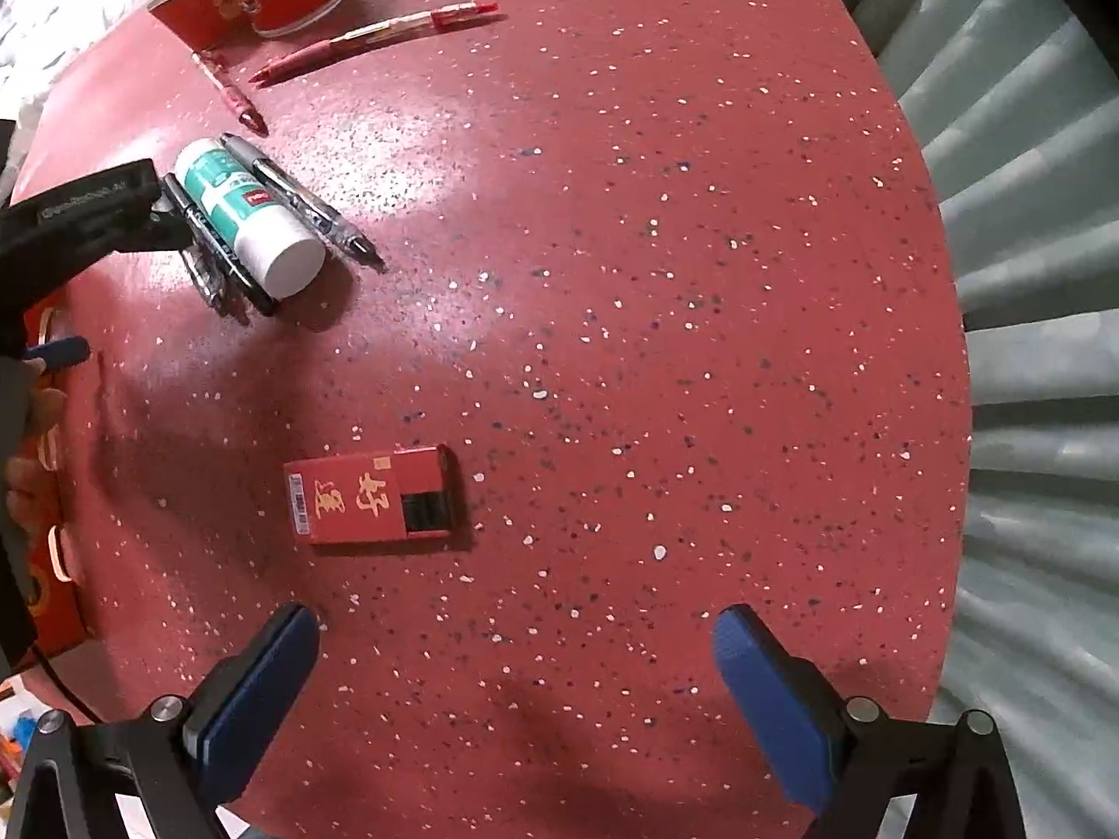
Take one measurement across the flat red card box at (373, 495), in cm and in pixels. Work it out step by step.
Real span ≈ 3.4 cm
Edge pixels: (369, 454), (378, 544)
Span in pixels = √((378 − 369)² + (544 − 454)²) = 90 px
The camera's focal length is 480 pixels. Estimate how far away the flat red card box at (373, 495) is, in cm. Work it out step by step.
Distance = focal length × real span / span in pixels = 480 × 3.4 / 90 = 18.1 cm
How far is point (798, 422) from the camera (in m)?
0.161
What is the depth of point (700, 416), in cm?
16.7
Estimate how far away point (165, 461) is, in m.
0.204
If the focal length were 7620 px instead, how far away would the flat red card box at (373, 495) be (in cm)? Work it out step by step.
Distance = focal length × real span / span in pixels = 7620 × 3.4 / 90 = 287.9 cm
